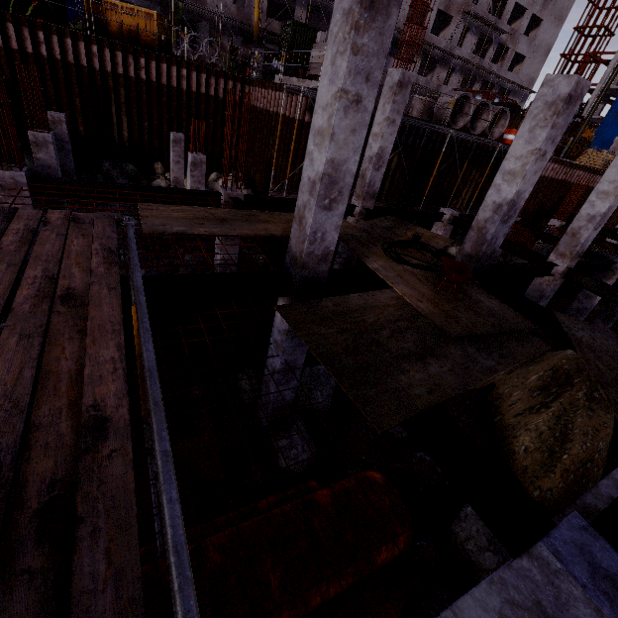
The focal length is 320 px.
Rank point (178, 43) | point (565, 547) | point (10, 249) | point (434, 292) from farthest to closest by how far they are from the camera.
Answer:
point (178, 43) > point (434, 292) > point (565, 547) > point (10, 249)

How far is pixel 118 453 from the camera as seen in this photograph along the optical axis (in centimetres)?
121

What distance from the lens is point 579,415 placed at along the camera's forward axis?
7.77m

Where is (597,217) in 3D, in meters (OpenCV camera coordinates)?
(8.81, -2.78, 9.74)

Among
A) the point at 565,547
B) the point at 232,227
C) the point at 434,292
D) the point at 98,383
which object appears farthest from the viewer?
the point at 232,227

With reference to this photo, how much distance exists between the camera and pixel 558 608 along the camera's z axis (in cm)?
244

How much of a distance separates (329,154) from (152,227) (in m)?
3.79

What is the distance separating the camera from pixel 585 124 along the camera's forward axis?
2314cm

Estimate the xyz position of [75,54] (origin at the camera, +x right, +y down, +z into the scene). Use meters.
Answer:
(-10.91, -11.89, 14.80)

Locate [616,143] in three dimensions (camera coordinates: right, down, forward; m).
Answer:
(29.04, -15.62, 30.19)

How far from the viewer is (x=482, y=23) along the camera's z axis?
3922cm

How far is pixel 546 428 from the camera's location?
8.16 m

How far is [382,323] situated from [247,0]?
3690 cm

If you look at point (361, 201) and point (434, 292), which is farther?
point (361, 201)

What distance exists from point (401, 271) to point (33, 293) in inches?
246

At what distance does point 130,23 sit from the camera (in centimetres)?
1606

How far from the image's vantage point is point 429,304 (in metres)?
5.83

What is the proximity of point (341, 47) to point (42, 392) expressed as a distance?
4.86 metres

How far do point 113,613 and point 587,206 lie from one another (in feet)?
44.4

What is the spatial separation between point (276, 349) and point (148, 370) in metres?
5.16

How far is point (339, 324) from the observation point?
475cm

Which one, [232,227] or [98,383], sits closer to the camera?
[98,383]

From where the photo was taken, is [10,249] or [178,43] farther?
[178,43]
